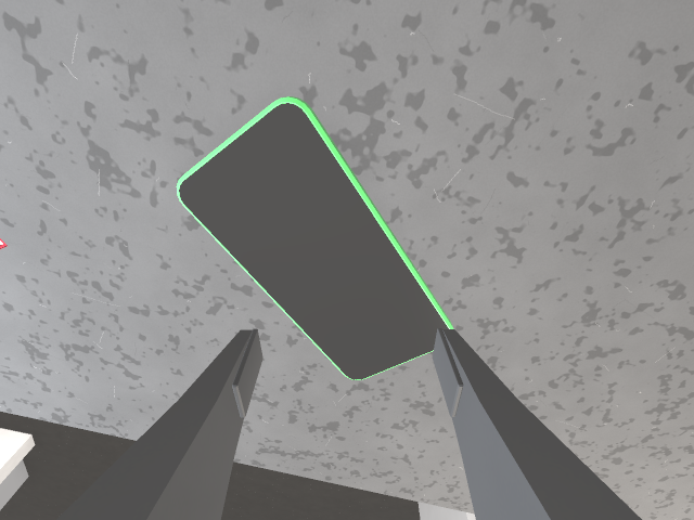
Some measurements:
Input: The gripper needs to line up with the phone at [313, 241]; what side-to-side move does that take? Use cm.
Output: 1.6 centimetres to the left
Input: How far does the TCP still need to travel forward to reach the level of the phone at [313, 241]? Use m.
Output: approximately 0.061 metres
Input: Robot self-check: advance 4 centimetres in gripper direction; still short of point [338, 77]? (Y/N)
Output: Y
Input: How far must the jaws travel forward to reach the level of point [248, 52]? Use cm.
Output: approximately 7.0 centimetres
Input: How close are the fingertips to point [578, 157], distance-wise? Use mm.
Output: approximately 128 millimetres
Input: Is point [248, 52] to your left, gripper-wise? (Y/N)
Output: Y
